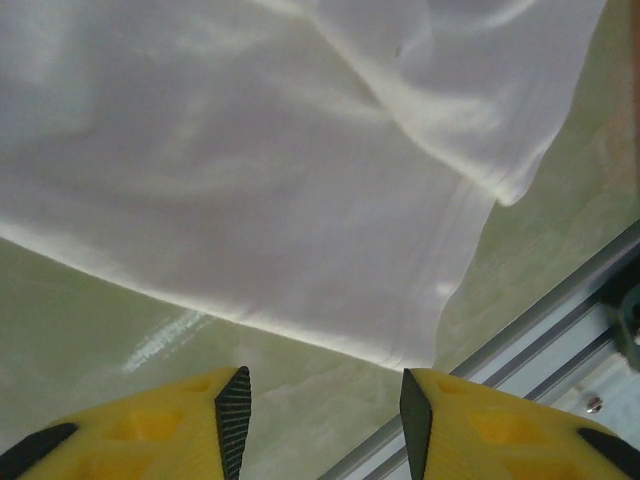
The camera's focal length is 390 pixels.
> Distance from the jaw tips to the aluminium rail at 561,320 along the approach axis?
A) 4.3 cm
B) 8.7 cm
B
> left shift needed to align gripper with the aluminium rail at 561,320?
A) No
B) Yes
A
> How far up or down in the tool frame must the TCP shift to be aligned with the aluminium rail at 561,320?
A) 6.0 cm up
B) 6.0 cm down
B
